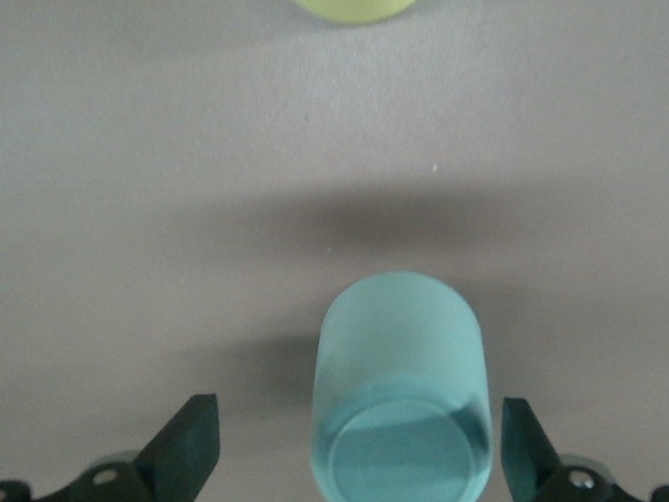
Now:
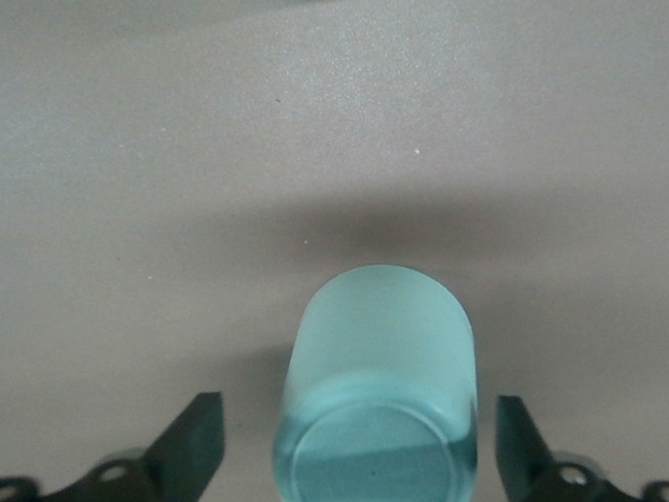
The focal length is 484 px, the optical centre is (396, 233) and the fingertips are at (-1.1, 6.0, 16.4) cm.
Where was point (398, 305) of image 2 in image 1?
[418, 311]
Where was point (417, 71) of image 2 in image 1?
[437, 94]
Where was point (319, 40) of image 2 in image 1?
[346, 64]
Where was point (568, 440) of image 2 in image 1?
[573, 438]
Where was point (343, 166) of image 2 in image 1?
[365, 179]
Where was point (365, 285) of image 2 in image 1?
[384, 293]
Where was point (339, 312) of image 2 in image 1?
[365, 317]
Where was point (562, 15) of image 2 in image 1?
[572, 45]
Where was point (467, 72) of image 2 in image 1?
[484, 96]
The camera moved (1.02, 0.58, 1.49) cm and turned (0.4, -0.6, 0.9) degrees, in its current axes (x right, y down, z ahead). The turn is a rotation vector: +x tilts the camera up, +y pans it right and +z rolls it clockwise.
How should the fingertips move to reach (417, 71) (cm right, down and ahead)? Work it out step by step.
In image 1: (437, 94)
Lens distortion: small
Corrected for the turn = (437, 94) rotated by (-0.4, 0.6, -0.9) degrees = (440, 97)
Parallax in y = 97 − 71 = 26 px
Pixels from centre = 97 − 233 = -136 px
Depth = (focal length × move down − pixels from centre × move ahead) / parallax = (484 × 0.58 − (-136) × 1.49) / 26 = (280.72 − (-202.64)) / 26 = 483.36 / 26 = 18.6 cm
Right of the camera = (x − centre x) × depth / focal length = (417 − 396) × 18.6 / 484 = 0.8 cm
Down from the camera = (y − centre y) × depth / focal length = (71 − 233) × 18.6 / 484 = -6.2 cm
From the fingertips = (right, down, depth) − fingertips = (0.8, -6.2, 18.6) − (-1.1, 6.0, 16.4) = (1.9, -12.2, 2.2) cm
Would closing now pinch that exact spot? no
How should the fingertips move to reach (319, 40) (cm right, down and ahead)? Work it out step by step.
In image 1: (346, 64)
Lens distortion: small
Corrected for the turn = (346, 64) rotated by (-0.4, 0.6, -0.9) degrees = (349, 69)
Parallax in x = 349 − 319 = 30 px
Pixels from centre = 349 − 396 = -47 px
Depth = (focal length × move right − pixels from centre × move ahead) / parallax = (484 × 1.02 − (-47) × 1.49) / 30 = (493.68 − (-70.03)) / 30 = 563.71 / 30 = 18.8 cm
Right of the camera = (x − centre x) × depth / focal length = (319 − 396) × 18.8 / 484 = -3.0 cm
Down from the camera = (y − centre y) × depth / focal length = (40 − 233) × 18.8 / 484 = -7.5 cm
From the fingertips = (right, down, depth) − fingertips = (-3.0, -7.5, 18.8) − (-1.1, 6.0, 16.4) = (-1.9, -13.5, 2.4) cm
Would closing now pinch that exact spot? no
